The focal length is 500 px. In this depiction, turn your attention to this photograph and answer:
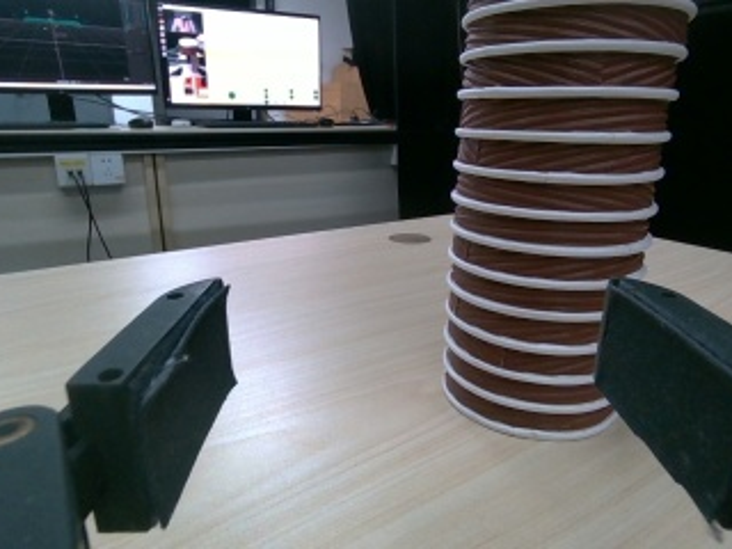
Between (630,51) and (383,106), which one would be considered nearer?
(630,51)

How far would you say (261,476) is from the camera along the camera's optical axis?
19.6 cm

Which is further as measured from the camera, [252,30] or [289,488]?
[252,30]

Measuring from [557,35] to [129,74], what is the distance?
1.82m

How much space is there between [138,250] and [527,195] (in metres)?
1.51

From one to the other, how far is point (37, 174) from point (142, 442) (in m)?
1.53

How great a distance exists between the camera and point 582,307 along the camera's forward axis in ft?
0.65

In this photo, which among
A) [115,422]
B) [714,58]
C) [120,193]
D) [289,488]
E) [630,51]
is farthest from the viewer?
[120,193]

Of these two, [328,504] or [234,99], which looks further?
[234,99]

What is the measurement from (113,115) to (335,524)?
76.60 inches

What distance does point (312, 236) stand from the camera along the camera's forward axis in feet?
1.89

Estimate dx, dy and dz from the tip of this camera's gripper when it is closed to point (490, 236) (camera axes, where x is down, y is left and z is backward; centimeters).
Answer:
(-2.3, -4.2, -9.3)

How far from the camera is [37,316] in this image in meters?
0.34

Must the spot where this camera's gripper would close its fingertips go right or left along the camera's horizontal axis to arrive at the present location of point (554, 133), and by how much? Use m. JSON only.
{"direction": "right", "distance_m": 0.059}

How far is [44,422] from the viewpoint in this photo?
6.4 cm

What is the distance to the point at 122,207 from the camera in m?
1.45

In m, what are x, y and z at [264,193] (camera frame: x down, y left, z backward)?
(-0.268, 0.335, -1.638)

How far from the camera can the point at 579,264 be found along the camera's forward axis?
0.634ft

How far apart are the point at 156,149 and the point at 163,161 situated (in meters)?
0.07

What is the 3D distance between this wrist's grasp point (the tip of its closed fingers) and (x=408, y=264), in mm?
360

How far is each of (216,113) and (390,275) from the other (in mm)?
1679

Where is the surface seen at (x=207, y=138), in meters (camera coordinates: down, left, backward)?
(-0.399, 0.465, -1.452)

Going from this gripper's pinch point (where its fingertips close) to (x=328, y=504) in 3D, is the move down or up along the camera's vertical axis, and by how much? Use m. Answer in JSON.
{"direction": "down", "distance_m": 0.077}

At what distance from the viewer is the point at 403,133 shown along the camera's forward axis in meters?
1.67

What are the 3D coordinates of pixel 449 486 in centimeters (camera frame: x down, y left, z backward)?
(8.2, -3.2, -19.1)

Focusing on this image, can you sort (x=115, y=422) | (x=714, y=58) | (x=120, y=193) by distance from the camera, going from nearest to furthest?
(x=115, y=422) → (x=714, y=58) → (x=120, y=193)

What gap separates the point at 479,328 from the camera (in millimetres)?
220
